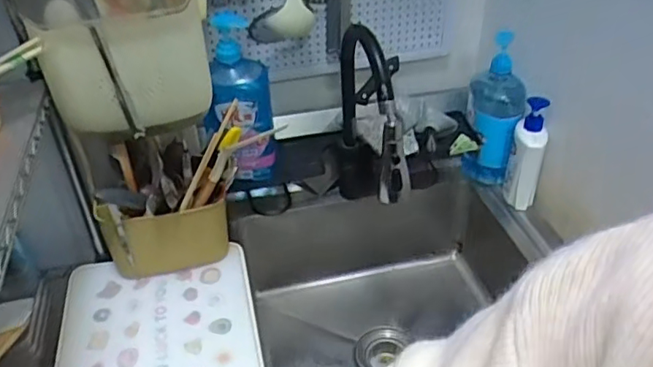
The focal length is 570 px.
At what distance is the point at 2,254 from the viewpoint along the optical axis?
49.6cm

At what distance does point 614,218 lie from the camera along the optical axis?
104.3cm

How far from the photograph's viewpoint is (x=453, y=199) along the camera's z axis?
3.608 feet

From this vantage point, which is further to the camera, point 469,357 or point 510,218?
point 510,218

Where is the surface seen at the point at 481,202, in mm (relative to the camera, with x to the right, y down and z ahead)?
(299, 36, 1099)

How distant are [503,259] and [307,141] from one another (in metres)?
0.48

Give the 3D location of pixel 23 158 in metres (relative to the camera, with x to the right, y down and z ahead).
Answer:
(-0.332, -0.028, 0.625)

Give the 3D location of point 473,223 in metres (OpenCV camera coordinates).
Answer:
(0.296, 0.080, 1.148)

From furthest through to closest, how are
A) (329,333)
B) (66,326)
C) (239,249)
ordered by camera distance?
(329,333), (239,249), (66,326)

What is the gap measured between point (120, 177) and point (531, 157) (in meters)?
0.65

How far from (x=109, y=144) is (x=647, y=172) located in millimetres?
894

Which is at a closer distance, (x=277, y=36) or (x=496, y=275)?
(x=277, y=36)

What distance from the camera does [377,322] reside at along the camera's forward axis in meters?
1.10

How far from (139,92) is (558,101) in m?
0.65

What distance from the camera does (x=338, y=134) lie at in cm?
107.0

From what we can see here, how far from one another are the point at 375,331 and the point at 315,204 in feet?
0.88

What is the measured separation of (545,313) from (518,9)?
0.81 m

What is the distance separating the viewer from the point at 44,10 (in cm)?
70.0

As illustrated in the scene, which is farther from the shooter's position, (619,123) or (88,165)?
(619,123)

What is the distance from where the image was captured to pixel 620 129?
3.186 feet

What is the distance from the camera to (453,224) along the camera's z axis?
1151 mm

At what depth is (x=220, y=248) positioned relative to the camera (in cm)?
92.9

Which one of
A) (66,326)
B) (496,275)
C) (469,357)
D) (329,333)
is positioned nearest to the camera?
(469,357)
